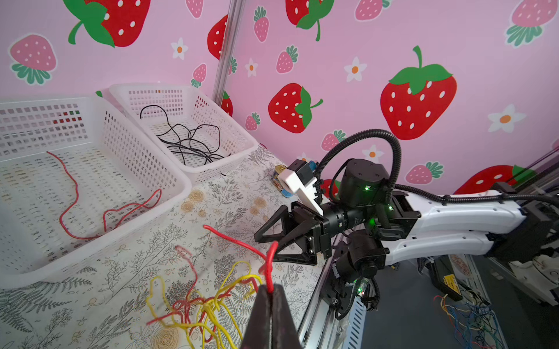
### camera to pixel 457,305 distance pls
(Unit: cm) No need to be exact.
62

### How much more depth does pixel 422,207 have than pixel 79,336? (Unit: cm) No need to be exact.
8

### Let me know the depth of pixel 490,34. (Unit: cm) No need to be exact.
44

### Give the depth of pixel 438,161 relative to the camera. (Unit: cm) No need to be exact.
58

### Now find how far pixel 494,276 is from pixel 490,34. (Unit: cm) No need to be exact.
93

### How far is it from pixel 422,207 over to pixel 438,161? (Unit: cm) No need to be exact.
34

